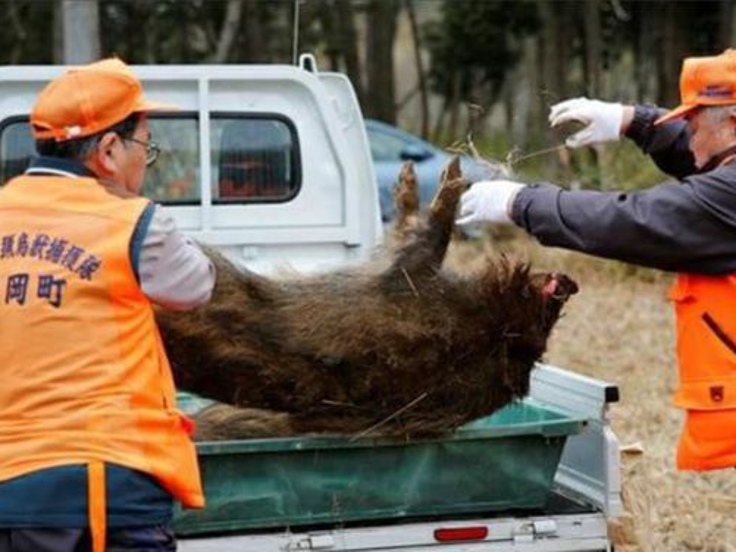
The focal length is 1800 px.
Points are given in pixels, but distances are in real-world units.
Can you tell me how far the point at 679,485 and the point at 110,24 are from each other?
88.7ft

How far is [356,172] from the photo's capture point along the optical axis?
7.53 metres

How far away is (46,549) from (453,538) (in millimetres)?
1332

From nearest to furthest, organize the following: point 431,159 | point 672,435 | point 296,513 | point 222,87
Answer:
point 296,513 → point 222,87 → point 672,435 → point 431,159

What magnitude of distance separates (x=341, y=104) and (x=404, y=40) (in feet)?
158

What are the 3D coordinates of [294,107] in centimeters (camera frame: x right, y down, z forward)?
(-31, -70, 753)

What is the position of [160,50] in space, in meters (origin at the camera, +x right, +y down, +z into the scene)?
(-4.21, -4.58, 36.52)

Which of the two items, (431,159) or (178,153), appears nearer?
(178,153)

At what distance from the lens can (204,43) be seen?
3718 cm

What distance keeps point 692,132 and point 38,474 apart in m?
2.31

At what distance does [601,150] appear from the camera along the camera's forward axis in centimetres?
1598

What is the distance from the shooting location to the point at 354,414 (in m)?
5.01

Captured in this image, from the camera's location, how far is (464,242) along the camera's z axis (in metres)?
14.4

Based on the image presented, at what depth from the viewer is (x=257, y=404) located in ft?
16.7

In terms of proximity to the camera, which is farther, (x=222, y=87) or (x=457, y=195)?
(x=222, y=87)

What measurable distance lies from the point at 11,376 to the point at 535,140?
17.9 meters

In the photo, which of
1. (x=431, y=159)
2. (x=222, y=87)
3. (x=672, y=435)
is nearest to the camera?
(x=222, y=87)

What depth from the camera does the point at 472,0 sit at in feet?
106

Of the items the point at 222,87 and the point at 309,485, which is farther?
the point at 222,87

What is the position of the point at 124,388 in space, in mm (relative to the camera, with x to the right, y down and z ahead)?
(-560, 258, 4127)

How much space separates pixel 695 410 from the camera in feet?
16.6

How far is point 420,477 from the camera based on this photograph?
506cm

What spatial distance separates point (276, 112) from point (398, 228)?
7.70 feet
